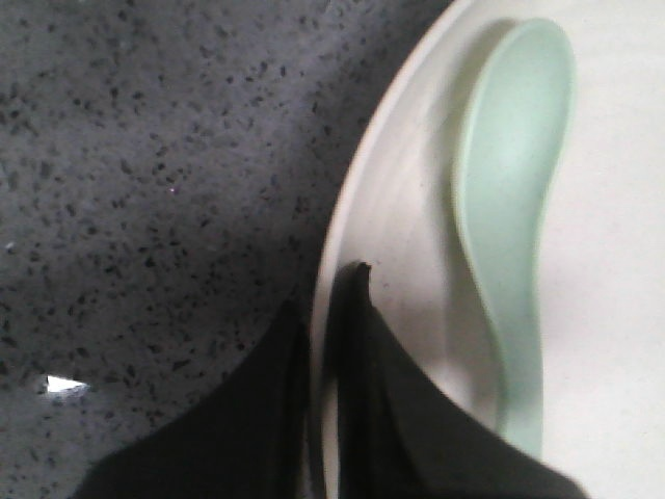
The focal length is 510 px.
depth reading for point (16, 152) (inches)	4.6
point (594, 74) distance from lens (inches)	6.2
point (561, 430) depth value (inches)	6.4
